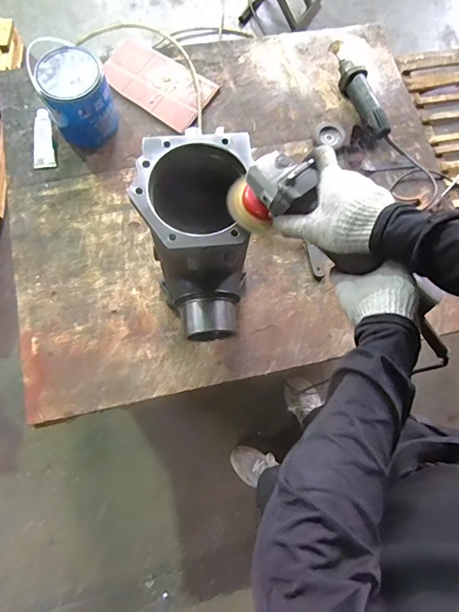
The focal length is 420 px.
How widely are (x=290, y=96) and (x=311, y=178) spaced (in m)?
0.769

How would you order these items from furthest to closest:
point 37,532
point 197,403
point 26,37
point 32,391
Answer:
point 26,37 → point 197,403 → point 37,532 → point 32,391

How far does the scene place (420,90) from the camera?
1.611m

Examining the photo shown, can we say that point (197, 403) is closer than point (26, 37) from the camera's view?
Yes

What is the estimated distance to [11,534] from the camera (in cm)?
122.4

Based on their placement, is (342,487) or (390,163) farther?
(390,163)

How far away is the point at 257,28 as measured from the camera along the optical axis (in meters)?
1.787

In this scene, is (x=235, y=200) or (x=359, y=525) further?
(x=235, y=200)

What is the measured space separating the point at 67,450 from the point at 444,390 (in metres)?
1.208

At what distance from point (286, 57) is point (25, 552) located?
1596 mm

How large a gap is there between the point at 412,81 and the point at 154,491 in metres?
1.748

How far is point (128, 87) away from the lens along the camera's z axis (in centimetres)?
106.9

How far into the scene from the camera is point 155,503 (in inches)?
50.26

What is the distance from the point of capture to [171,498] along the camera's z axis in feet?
4.208

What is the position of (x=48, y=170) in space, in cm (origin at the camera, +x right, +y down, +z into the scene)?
(-43.7, -32.8, 100.4)

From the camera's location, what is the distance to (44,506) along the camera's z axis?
125.9 cm

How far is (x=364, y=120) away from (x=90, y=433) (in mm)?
1192

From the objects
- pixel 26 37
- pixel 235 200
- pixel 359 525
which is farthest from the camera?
pixel 26 37

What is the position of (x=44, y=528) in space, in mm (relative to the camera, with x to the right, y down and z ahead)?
(-556, 669, 1250)

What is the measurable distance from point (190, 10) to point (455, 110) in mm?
1164

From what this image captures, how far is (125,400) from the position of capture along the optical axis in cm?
88.3

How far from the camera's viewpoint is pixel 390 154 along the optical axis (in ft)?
3.502

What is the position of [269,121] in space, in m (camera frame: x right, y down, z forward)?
(0.104, -0.480, 1.084)
